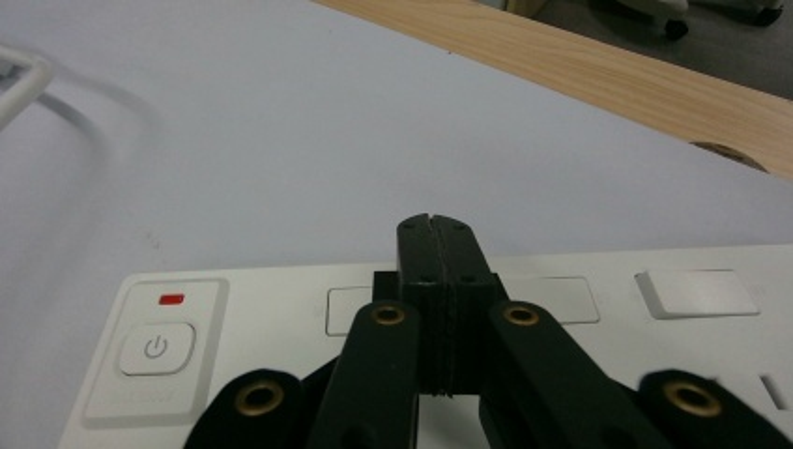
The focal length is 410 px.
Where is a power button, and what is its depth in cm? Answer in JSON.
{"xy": [158, 345], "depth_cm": 10.5}
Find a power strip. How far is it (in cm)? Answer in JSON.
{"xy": [687, 309], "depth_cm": 10.8}
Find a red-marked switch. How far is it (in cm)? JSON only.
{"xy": [169, 300], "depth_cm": 11.3}
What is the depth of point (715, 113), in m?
0.226
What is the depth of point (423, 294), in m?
0.078
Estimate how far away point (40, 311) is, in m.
0.140
